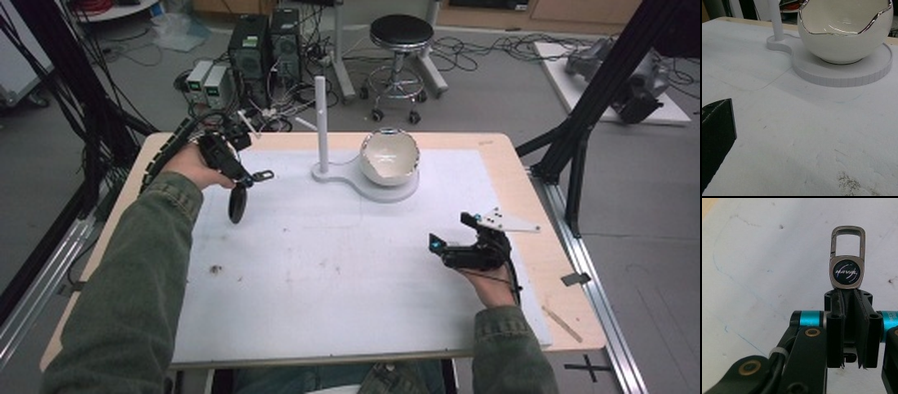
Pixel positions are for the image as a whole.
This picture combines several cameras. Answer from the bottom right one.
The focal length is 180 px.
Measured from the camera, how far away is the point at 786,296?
0.23 metres

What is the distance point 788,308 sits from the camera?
22.9cm

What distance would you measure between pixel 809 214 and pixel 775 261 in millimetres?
75

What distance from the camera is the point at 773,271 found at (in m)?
0.24

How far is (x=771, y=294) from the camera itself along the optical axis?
0.771 ft

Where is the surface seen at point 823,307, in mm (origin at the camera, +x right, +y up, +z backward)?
(30, -14, -220)

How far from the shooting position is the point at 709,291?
253mm

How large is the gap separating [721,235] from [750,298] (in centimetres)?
9.5

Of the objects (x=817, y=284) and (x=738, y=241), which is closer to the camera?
(x=817, y=284)

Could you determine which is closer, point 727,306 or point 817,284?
point 817,284

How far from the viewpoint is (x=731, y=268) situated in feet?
0.81

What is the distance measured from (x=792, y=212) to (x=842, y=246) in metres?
0.08

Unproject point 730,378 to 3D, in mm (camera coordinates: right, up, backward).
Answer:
(-19, -23, -52)

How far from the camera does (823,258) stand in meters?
0.22

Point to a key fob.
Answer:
(846, 259)

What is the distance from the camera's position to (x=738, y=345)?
241 millimetres
